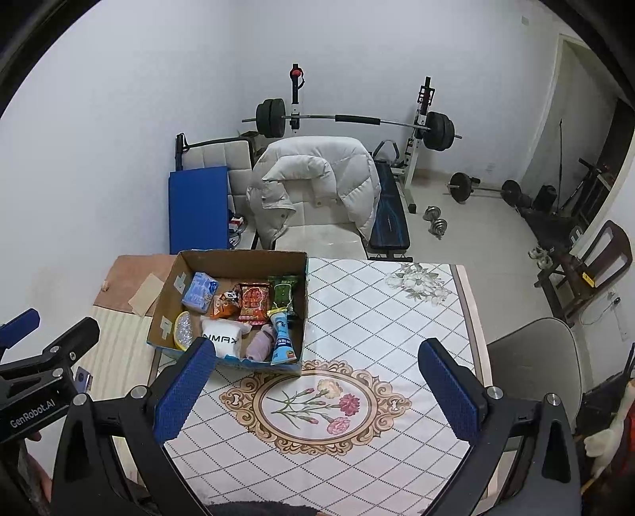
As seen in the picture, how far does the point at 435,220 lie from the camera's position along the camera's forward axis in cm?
168.8

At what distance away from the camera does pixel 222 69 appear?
1.09m

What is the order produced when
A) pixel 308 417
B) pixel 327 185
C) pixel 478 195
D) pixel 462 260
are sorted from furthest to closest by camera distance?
pixel 478 195 > pixel 462 260 > pixel 327 185 > pixel 308 417

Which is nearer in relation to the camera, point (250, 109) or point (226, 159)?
point (226, 159)

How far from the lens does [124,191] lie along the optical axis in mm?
648

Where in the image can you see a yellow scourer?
(183, 330)

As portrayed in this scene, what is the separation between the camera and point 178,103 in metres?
0.82

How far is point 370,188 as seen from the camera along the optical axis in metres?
1.00

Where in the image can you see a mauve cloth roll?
(260,342)

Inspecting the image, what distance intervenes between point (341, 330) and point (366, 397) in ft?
0.47

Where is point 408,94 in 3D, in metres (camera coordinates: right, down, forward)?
(0.777, -1.441, 1.526)

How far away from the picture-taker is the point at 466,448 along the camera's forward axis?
30.1 centimetres

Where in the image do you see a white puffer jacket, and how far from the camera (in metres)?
(314, 179), 0.992 metres

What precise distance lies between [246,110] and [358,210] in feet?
4.86

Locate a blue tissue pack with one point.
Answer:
[199,292]

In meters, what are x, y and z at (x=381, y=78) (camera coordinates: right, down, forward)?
(0.529, -1.506, 1.449)

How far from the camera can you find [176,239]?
1.01 m

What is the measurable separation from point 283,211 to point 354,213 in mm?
317

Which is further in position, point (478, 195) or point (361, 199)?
point (478, 195)

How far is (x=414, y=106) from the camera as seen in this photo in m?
1.61

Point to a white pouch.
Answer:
(223, 339)

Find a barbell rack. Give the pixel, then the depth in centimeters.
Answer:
(349, 119), 154.5 centimeters

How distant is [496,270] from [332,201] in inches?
55.80
